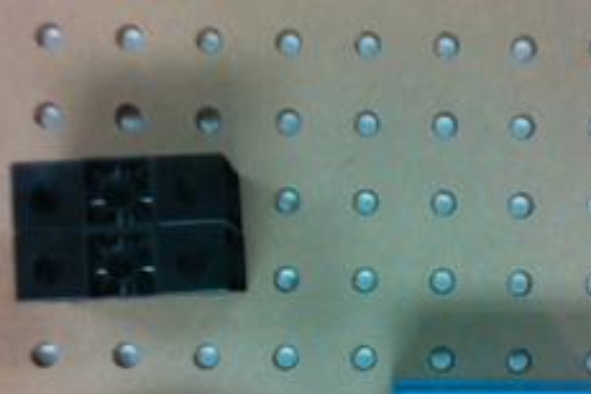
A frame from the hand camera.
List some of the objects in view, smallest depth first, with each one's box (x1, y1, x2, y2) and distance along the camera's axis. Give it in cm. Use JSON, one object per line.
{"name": "black plastic block", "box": [159, 223, 246, 292], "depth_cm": 20.8}
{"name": "black plastic block", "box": [154, 154, 240, 228], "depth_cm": 20.8}
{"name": "black plastic block", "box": [13, 161, 84, 230], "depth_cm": 20.8}
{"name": "black plastic block", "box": [87, 230, 159, 297], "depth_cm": 20.8}
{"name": "black plastic block", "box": [15, 228, 87, 299], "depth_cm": 20.9}
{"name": "black plastic block", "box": [84, 159, 154, 225], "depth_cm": 20.9}

